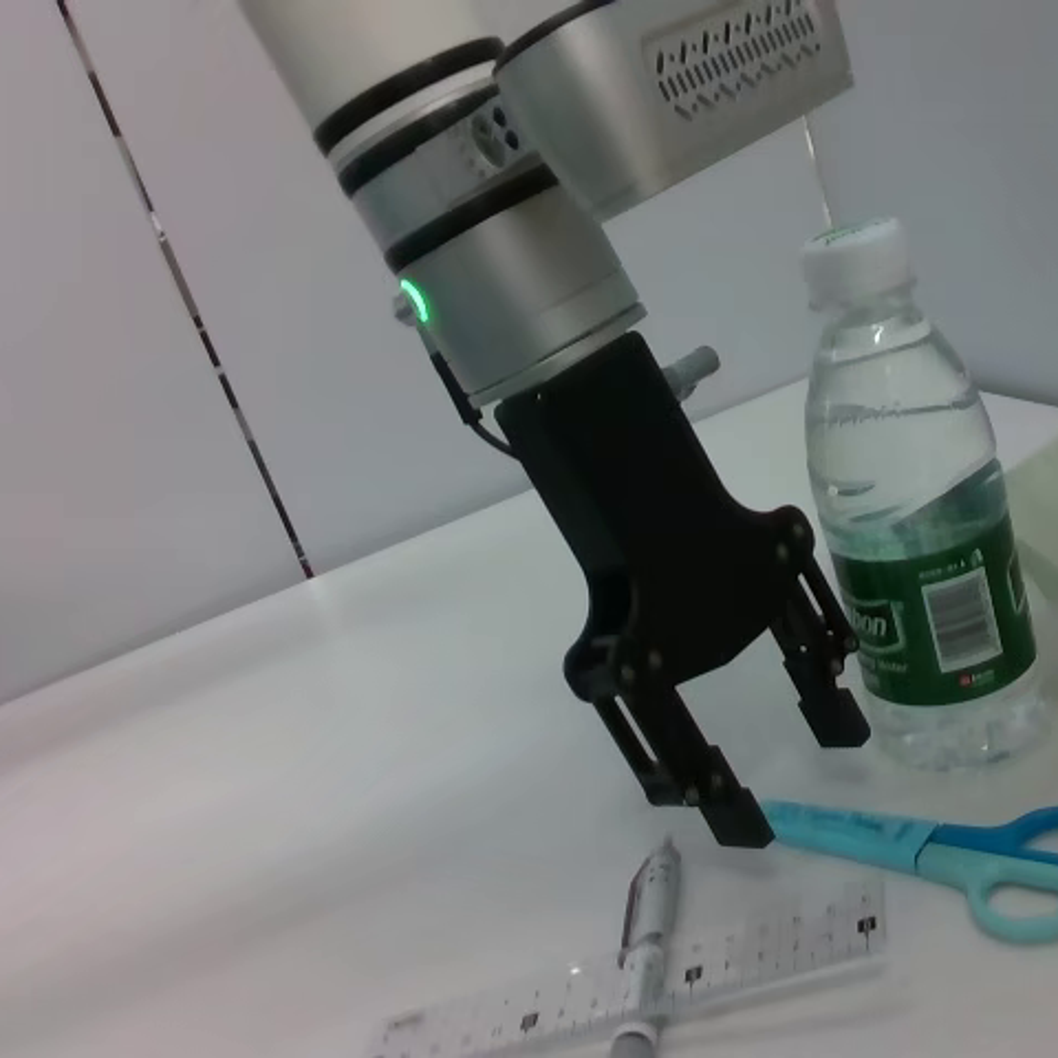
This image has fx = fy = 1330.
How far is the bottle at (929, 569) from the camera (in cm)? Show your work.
Real size ≈ 17.5 cm
Opposite edges: (847, 230), (976, 763)
Size in the image = √((976 - 847)² + (763 - 230)²) = 548 px
Depth = focal length · real size / size in the image = 1330 · 17.5 / 548 = 42.5 cm
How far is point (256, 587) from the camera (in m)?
0.822
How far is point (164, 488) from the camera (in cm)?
78.3
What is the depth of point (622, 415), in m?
0.349
